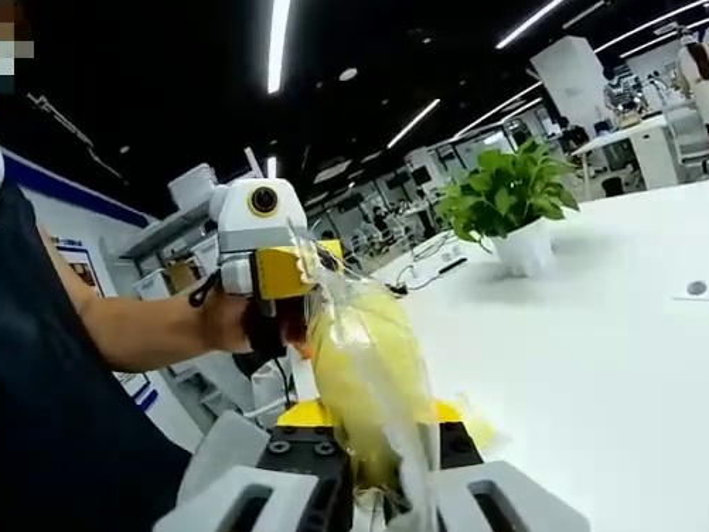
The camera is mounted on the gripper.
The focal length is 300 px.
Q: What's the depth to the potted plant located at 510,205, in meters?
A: 0.57 m
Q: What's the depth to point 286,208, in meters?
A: 0.24 m
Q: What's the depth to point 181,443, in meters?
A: 1.66 m
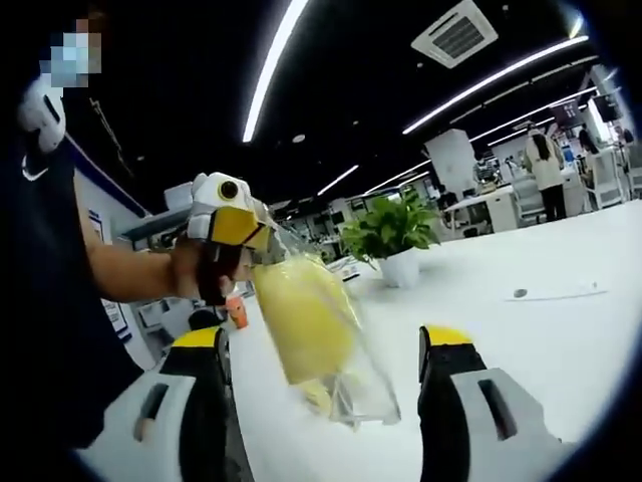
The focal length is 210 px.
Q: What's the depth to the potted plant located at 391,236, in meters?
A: 0.65 m
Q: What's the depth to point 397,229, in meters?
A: 0.67 m
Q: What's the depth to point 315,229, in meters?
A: 5.42 m
